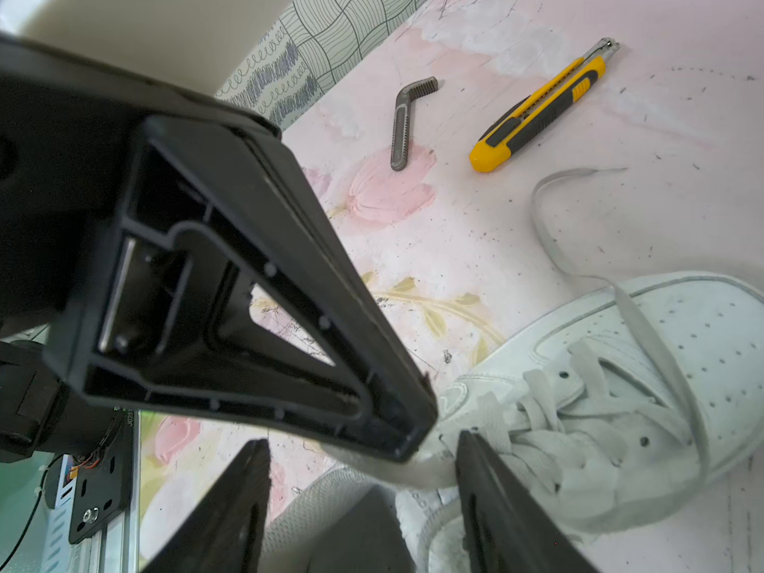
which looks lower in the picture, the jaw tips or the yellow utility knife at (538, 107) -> The jaw tips are lower in the picture.
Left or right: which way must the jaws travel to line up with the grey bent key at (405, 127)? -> Right.
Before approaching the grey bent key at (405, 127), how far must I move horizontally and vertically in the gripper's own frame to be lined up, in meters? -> Move 0.049 meters right and 0.035 meters up.
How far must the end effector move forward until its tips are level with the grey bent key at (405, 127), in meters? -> Close to 0.353 meters.
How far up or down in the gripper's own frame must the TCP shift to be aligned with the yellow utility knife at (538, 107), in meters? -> It's 0.062 meters up.
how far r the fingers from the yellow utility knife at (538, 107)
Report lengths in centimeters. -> 31.5 centimeters in a straight line.
